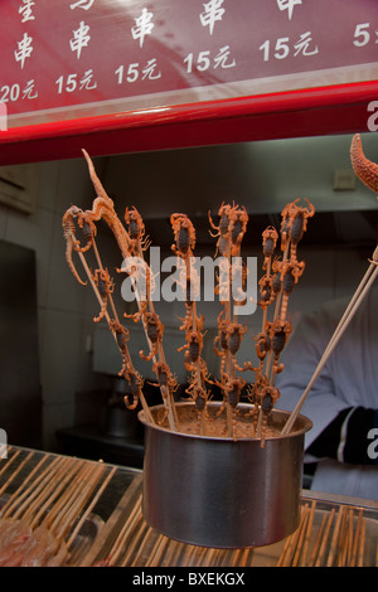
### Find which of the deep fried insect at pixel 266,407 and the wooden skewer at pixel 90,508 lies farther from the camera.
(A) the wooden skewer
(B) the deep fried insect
(A)

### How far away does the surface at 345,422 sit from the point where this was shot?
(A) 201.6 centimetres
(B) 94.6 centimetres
(B)

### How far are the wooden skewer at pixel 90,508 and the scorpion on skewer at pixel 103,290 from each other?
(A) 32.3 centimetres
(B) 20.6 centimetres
(A)

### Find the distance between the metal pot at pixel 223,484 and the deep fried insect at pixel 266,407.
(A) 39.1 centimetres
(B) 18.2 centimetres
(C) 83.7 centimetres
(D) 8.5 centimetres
(D)

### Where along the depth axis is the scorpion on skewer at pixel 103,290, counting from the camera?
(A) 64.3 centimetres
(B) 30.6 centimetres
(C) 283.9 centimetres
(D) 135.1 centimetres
(A)

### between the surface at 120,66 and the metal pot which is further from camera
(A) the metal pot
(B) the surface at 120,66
(B)

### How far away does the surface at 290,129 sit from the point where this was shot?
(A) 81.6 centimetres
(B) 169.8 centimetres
(A)

